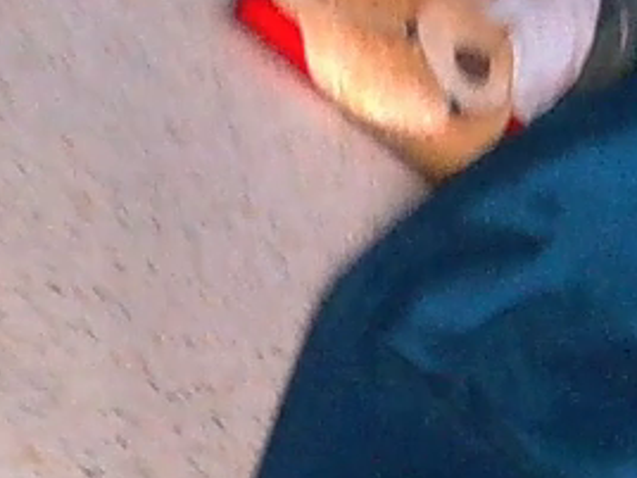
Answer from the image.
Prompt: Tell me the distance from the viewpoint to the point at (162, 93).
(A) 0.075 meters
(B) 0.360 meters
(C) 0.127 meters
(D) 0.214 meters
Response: B

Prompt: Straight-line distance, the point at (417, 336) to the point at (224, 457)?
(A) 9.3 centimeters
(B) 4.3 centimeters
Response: A

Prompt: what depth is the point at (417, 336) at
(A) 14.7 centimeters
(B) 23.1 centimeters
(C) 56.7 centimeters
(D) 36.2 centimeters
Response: D

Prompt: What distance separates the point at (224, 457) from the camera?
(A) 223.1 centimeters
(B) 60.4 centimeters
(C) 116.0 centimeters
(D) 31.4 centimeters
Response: D

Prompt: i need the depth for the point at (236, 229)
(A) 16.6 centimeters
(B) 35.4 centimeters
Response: B

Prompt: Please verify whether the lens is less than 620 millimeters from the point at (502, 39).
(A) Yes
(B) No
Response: A

